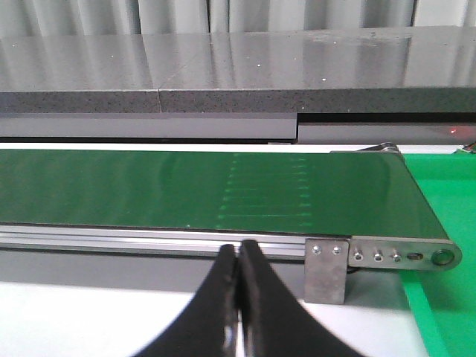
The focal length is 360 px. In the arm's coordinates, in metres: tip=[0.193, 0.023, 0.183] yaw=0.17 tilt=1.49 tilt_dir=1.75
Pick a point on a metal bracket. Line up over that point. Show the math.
Metal bracket: at (326, 254)
Going straight down, the gripper lands: below the image
Gap right in the image ≈ 0.055 m
Gap up in the image ≈ 0.136 m
Image right, in the arm's axes = (cos(yaw), sin(yaw)) = (cos(0.17), sin(0.17)) = (0.986, 0.169)
Image up, in the arm's axes = (-sin(yaw), cos(yaw)) = (-0.169, 0.986)
Move = gap right × image right + gap up × image up = 0.055 × (0.986, 0.169) + 0.136 × (-0.169, 0.986) = (0.031, 0.143) m
New position = tip + move = (0.193, 0.023) + (0.031, 0.143) = (0.224, 0.166) m
Distance to move = √(0.031² + 0.143²) = 0.146 m
Already lined up (within 0.02 m)? 0.146 ≥ 0.02, so no
